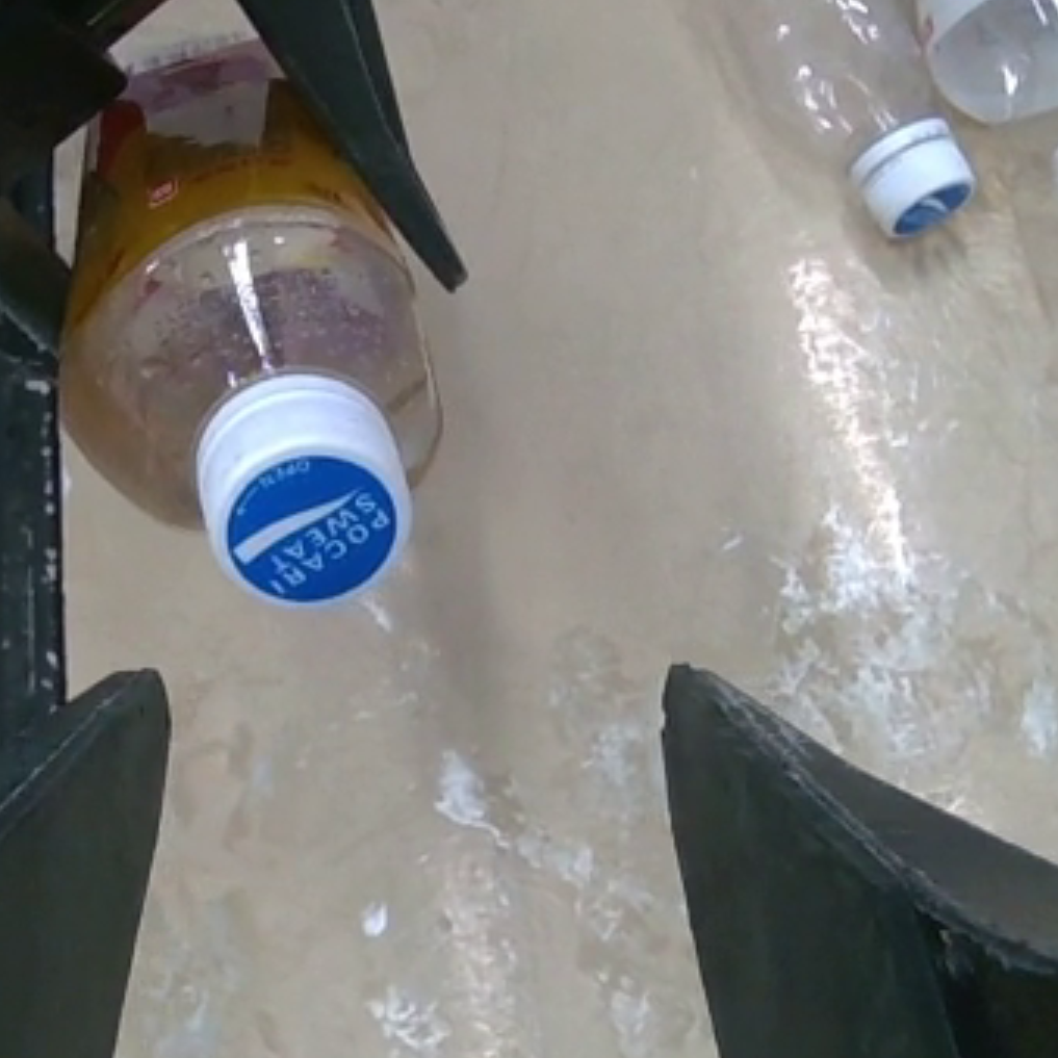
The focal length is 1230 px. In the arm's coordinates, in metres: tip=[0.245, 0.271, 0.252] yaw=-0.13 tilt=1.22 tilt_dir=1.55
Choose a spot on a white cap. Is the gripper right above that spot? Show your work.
White cap: at (304, 485)
Going straight down, the gripper lands at: (642, 854)
Error right in the image ~ -0.017 m
Error up in the image ~ 0.032 m
Image right, in the arm's axes = (cos(yaw), sin(yaw)) = (cos(-0.13), sin(-0.13)) = (0.992, -0.130)
Image up, in the arm's axes = (-sin(yaw), cos(yaw)) = (0.130, 0.992)
Move = error right * image right + error up * image up = -0.017 * (0.992, -0.130) + 0.032 * (0.130, 0.992) = (-0.013, 0.034) m
New position = tip + move = (0.245, 0.271) + (-0.013, 0.034) = (0.232, 0.305) m
Distance to move = sqrt((-0.013)**2 + 0.034**2) = 0.036 m
Lined up (within 0.02 m)? 0.036 >= 0.02, so no
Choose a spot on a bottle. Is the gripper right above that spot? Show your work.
Bottle: at (248, 391)
Going straight down, the gripper lands at: (642, 854)
Error right in the image ~ -0.028 m
Error up in the image ~ 0.049 m
Image right, in the arm's axes = (cos(yaw), sin(yaw)) = (cos(-0.13), sin(-0.13)) = (0.992, -0.130)
Image up, in the arm's axes = (-sin(yaw), cos(yaw)) = (0.130, 0.992)
Move = error right * image right + error up * image up = -0.028 * (0.992, -0.130) + 0.049 * (0.130, 0.992) = (-0.021, 0.052) m
New position = tip + move = (0.245, 0.271) + (-0.021, 0.052) = (0.224, 0.323) m
Distance to move = sqrt((-0.021)**2 + 0.052**2) = 0.056 m
Lined up (within 0.02 m)? 0.056 >= 0.02, so no
